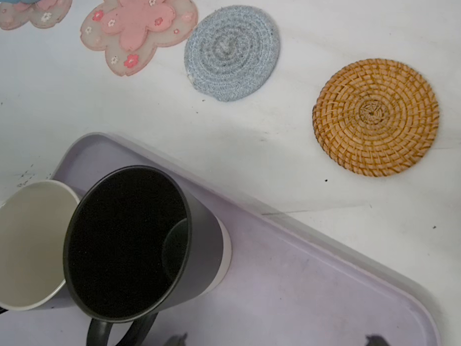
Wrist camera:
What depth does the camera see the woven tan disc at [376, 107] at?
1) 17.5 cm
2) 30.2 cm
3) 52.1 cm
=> 2
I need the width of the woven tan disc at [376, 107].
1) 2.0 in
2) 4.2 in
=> 2
